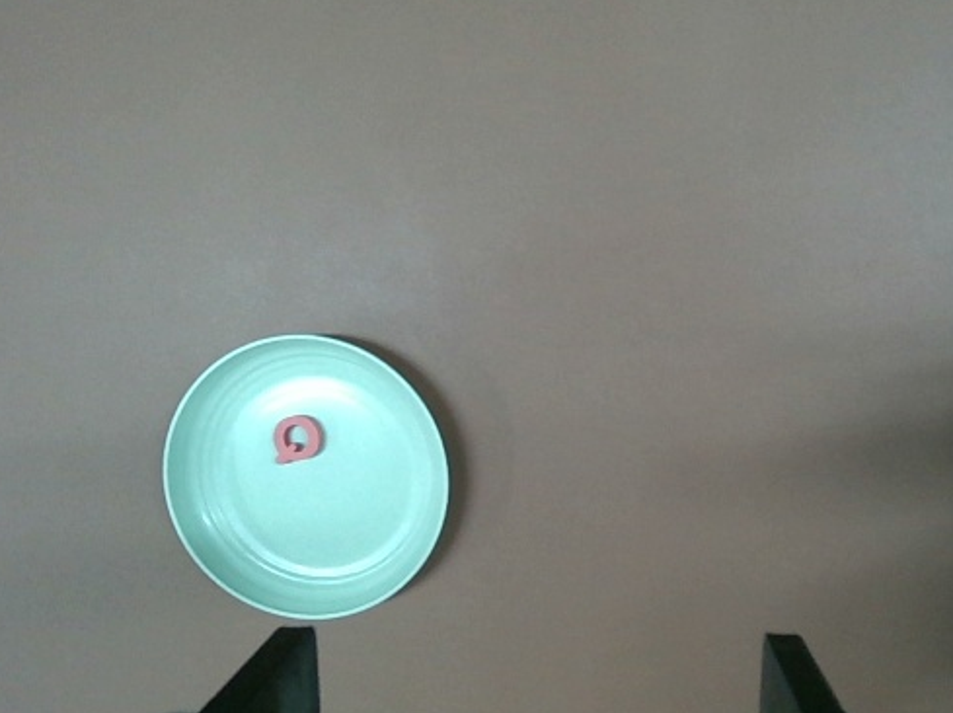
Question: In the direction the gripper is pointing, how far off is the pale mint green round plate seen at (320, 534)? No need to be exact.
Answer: approx. 37 centimeters

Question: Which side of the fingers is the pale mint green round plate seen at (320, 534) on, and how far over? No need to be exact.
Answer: left: 18 centimeters

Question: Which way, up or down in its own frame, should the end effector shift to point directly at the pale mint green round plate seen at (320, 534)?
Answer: down

